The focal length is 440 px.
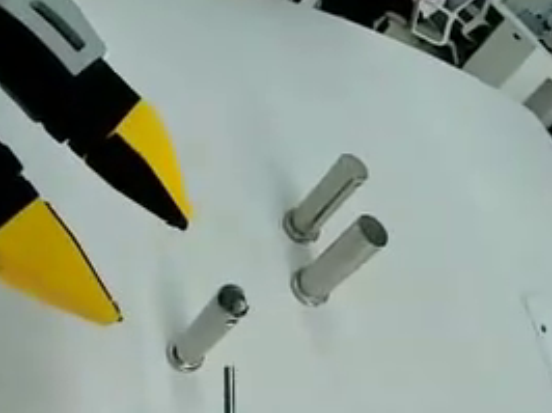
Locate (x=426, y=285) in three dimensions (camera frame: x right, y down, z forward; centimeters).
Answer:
(11.6, 5.6, 31.8)

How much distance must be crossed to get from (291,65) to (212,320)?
325 millimetres

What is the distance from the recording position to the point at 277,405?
8.04 inches

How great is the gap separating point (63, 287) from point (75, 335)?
86 millimetres

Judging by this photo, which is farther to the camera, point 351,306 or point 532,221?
point 532,221

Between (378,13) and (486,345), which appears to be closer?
(486,345)

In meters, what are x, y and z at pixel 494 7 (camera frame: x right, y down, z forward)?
(1.827, -1.685, 3.030)

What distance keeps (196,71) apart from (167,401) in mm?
261

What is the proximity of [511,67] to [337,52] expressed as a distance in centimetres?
307.8

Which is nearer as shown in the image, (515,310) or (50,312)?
(50,312)

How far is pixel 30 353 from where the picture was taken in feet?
0.53

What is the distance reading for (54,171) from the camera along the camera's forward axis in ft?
0.75

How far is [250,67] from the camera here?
39.0 centimetres

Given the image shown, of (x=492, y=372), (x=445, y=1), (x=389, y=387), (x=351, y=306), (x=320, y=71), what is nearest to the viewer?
(x=389, y=387)

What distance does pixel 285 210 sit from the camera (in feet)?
0.96

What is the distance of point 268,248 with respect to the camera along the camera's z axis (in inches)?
10.46

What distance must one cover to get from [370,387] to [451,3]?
8.590ft

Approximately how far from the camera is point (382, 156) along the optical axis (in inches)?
15.67

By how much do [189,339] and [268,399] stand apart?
0.186 ft

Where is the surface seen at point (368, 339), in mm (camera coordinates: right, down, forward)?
(59, 79, 259)

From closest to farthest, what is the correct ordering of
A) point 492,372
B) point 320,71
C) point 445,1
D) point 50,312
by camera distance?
point 50,312 < point 492,372 < point 320,71 < point 445,1

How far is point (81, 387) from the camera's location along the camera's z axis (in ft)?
0.54

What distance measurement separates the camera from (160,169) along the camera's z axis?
147mm
